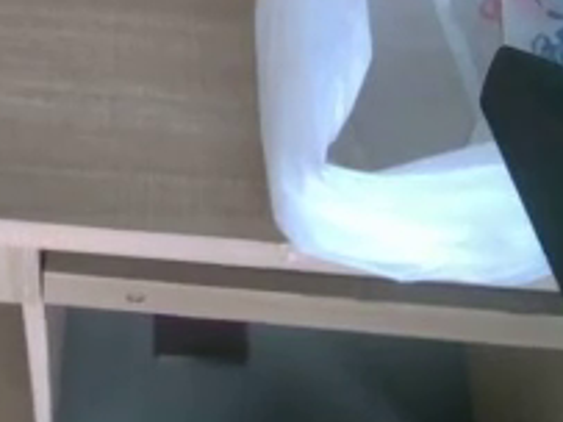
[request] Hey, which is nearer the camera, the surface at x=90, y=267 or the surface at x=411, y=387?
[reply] The surface at x=90, y=267.
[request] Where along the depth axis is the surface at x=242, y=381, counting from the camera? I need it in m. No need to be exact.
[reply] 1.16m.
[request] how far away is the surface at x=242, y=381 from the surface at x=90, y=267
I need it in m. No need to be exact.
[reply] 0.66m.
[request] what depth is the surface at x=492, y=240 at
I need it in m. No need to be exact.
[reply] 0.40m.
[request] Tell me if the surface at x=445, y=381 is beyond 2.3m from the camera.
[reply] No.
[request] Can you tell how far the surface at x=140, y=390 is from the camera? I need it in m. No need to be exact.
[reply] 1.13m.
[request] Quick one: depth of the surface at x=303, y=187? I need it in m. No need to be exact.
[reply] 0.38m.
